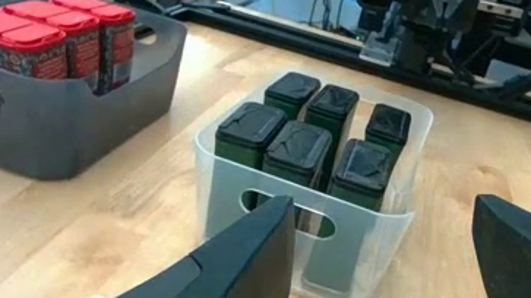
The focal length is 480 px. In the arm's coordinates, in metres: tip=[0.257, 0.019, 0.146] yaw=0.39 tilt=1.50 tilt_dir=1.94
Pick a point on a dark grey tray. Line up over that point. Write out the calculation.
Dark grey tray: at (57, 126)
Where the gripper would land: below the image
Gap right in the image ≈ -0.178 m
Gap up in the image ≈ 0.202 m
Image right, in the arm's axes = (cos(yaw), sin(yaw)) = (cos(0.39), sin(0.39)) = (0.925, 0.380)
Image up, in the arm's axes = (-sin(yaw), cos(yaw)) = (-0.380, 0.925)
Move = gap right * image right + gap up * image up = -0.178 * (0.925, 0.380) + 0.202 * (-0.380, 0.925) = (-0.241, 0.119) m
New position = tip + move = (0.257, 0.019) + (-0.241, 0.119) = (0.016, 0.138) m
Length of the move = sqrt((-0.241)^2 + 0.119^2) = 0.269 m
Lined up before moving (within 0.02 m)? 0.269 >= 0.02, so no
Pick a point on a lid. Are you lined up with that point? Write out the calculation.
Lid: at (252, 126)
Where the gripper would land: below the image
Gap right in the image ≈ -0.048 m
Gap up in the image ≈ 0.183 m
Image right, in the arm's axes = (cos(yaw), sin(yaw)) = (cos(0.39), sin(0.39)) = (0.925, 0.380)
Image up, in the arm's axes = (-sin(yaw), cos(yaw)) = (-0.380, 0.925)
Move = gap right * image right + gap up * image up = -0.048 * (0.925, 0.380) + 0.183 * (-0.380, 0.925) = (-0.114, 0.151) m
New position = tip + move = (0.257, 0.019) + (-0.114, 0.151) = (0.143, 0.170) m
Length of the move = sqrt((-0.114)^2 + 0.151^2) = 0.189 m
Lined up (within 0.02 m)? 0.189 >= 0.02, so no
